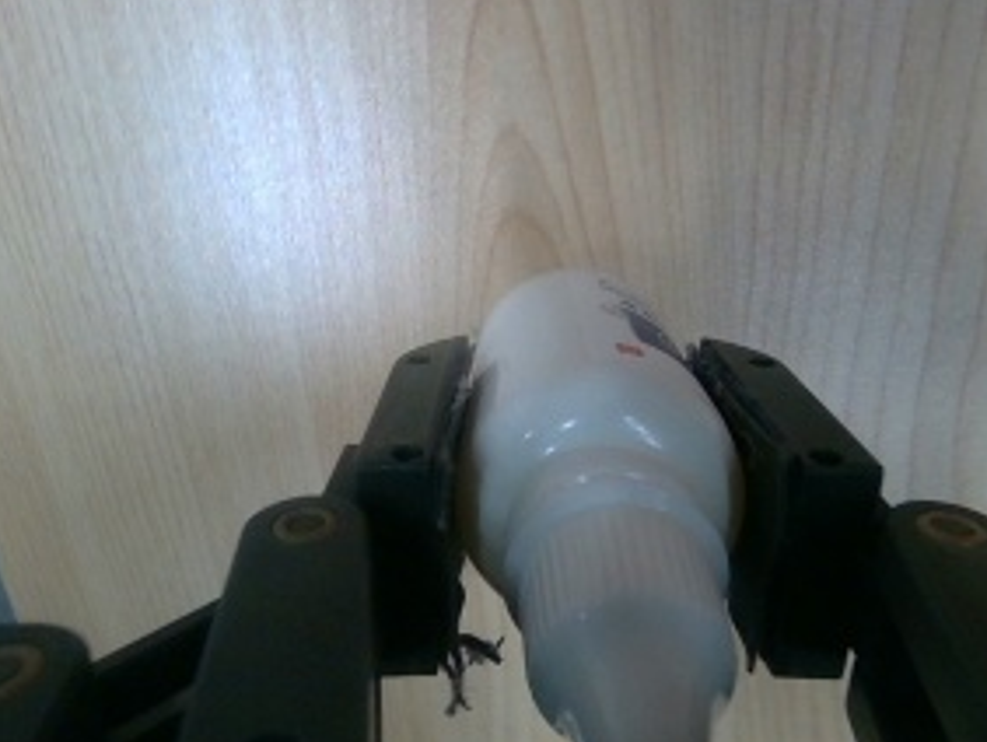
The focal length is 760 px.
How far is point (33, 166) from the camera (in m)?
0.142
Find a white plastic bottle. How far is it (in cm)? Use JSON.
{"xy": [596, 491], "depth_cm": 7.3}
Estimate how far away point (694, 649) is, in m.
0.062
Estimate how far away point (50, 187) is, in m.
0.143
